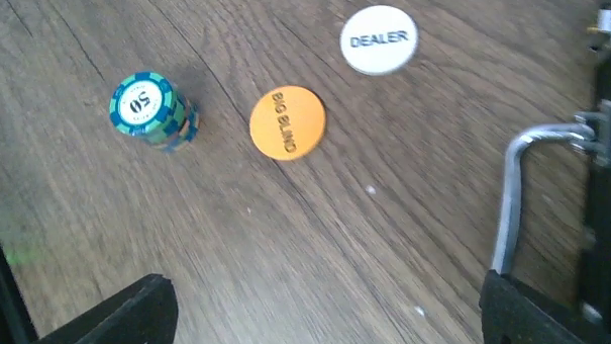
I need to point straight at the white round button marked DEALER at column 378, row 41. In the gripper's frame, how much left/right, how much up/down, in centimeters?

It's 3.1 cm right and 3.2 cm up.

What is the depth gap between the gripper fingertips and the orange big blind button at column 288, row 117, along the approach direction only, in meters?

I'd say 0.157 m.

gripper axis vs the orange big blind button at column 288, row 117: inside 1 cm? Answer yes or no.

No.

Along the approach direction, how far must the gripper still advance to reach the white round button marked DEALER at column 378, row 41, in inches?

Approximately 7.1 in.

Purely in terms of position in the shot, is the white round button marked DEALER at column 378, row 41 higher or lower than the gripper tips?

In the shot, the white round button marked DEALER at column 378, row 41 appears higher than the gripper tips.

